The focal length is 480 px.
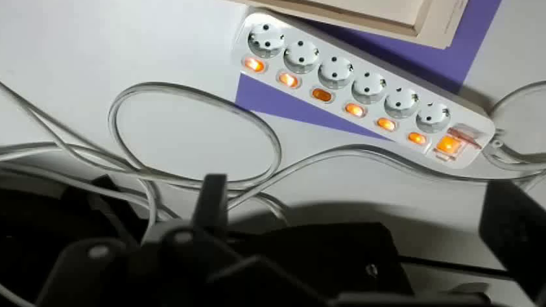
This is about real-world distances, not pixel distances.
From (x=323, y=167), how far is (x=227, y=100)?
0.157 meters

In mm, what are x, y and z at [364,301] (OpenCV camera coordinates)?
(18, 30, 97)

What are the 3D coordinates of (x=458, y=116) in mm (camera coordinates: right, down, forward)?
(210, -42, 541)

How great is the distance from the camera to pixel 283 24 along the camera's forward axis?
494 millimetres

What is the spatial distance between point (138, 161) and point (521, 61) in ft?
1.606

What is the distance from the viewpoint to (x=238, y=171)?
2.104 feet

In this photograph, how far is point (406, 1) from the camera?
0.513 meters

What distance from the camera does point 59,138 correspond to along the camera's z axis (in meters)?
0.621

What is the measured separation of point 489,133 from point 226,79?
1.025 ft

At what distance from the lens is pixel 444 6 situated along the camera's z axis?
49.4cm

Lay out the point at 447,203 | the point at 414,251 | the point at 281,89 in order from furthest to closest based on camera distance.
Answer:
the point at 414,251 > the point at 447,203 > the point at 281,89

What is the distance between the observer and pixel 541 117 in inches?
22.98

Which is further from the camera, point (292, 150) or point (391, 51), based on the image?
point (292, 150)

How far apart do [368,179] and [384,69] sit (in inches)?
7.01

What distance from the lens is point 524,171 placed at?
0.619 m

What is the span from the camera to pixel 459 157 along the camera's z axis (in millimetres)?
568

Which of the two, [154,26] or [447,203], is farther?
[447,203]

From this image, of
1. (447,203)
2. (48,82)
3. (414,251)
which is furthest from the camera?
(414,251)

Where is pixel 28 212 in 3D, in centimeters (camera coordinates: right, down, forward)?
(-31.4, 7.6, 61.2)

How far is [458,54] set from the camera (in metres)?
0.545

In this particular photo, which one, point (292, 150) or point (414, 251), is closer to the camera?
point (292, 150)

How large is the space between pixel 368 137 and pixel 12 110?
455 millimetres

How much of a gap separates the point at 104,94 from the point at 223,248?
52.5 cm
